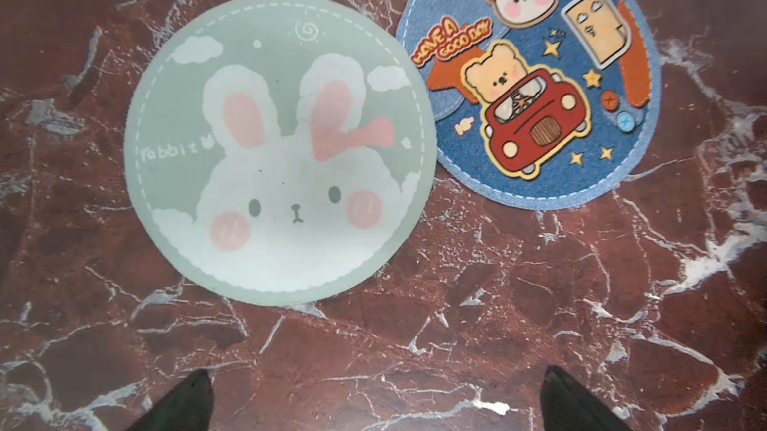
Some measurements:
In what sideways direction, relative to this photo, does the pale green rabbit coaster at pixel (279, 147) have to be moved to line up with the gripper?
right
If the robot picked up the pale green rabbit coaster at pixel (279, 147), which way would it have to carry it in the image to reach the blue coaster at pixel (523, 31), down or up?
up
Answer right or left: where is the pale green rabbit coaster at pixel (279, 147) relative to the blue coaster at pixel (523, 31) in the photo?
left
